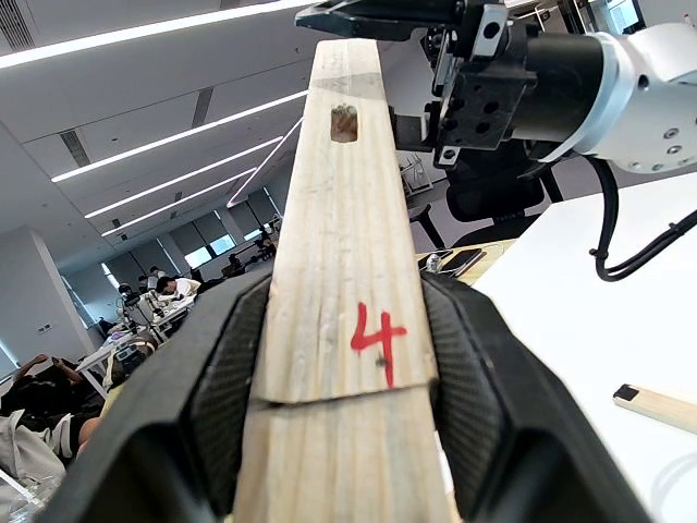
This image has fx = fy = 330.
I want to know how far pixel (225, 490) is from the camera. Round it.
roughly 6 cm
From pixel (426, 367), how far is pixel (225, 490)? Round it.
roughly 4 cm
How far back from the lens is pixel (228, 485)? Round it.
roughly 6 cm
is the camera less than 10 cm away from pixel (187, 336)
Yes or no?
yes
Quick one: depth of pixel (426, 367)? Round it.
roughly 7 cm
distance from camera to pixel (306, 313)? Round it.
roughly 8 cm
